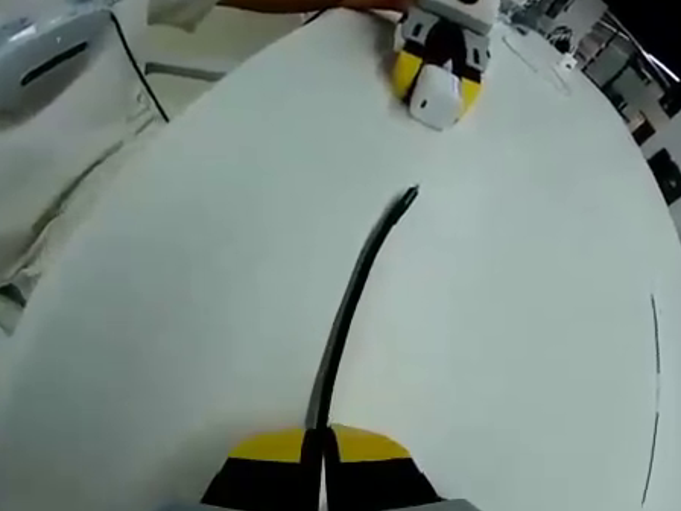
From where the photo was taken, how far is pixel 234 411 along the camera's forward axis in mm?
115

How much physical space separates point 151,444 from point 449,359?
0.15m

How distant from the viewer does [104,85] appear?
26.4 cm

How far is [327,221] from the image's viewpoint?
17.0 cm

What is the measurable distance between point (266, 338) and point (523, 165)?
292mm

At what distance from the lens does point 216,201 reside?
0.15 metres

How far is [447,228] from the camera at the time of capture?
19.7cm

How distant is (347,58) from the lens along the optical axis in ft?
0.86

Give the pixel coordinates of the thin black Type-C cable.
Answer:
(350, 317)

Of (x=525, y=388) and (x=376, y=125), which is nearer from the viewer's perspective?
(x=525, y=388)

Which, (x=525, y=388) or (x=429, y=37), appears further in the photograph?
(x=429, y=37)

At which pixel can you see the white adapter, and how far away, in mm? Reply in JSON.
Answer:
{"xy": [430, 98], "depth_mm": 232}

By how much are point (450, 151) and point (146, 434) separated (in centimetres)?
26.8

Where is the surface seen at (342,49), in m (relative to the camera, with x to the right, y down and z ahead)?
(0.006, -0.205, 0.272)

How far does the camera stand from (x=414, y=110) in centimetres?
24.2

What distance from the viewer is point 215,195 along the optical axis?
0.514ft

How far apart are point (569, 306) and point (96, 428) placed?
1.035 ft

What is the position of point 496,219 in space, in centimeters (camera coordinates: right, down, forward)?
(11.6, -2.9, 21.9)
